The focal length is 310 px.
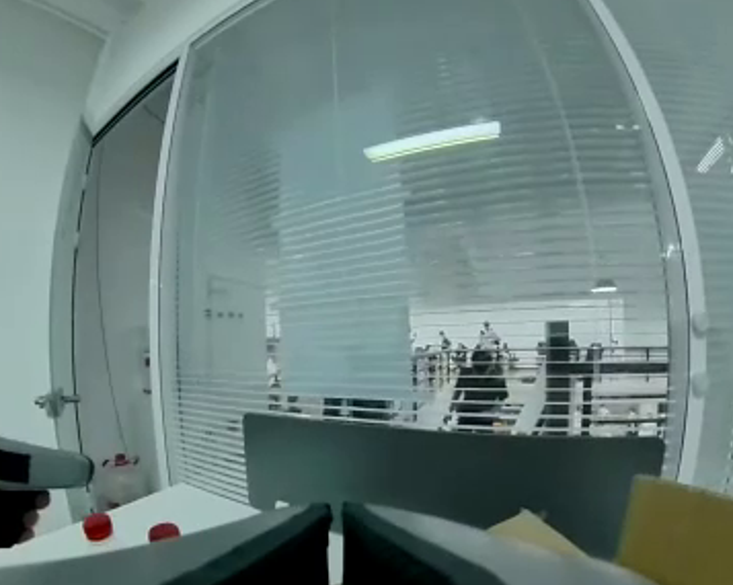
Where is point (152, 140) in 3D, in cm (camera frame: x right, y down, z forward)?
(-168.5, -132.5, 215.8)

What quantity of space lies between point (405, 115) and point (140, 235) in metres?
2.188

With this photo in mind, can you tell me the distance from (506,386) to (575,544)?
1.010ft

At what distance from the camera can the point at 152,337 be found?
2.725 feet

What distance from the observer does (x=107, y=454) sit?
1.434 metres

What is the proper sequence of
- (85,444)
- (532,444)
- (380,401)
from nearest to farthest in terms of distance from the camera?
(532,444) → (380,401) → (85,444)

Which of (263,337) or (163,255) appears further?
(163,255)

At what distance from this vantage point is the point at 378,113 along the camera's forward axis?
68.8cm

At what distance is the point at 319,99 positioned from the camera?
0.755 m

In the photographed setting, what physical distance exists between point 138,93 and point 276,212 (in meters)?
1.288

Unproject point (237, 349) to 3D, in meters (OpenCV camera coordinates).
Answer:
(-0.340, 0.144, 0.760)

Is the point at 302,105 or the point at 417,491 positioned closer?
the point at 417,491

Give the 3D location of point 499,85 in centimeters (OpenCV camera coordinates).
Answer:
(27.9, -43.7, 59.3)

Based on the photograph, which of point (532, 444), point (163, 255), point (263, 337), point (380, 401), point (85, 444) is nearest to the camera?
point (532, 444)

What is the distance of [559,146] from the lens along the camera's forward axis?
1.766 ft

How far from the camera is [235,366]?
2.484 ft

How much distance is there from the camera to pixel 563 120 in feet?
1.767

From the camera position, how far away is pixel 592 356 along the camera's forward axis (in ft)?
1.563

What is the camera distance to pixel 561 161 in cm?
53.5

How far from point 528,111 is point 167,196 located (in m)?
1.024

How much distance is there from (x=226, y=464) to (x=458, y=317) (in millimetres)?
700

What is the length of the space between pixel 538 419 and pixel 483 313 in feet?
0.711

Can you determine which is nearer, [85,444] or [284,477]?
[284,477]
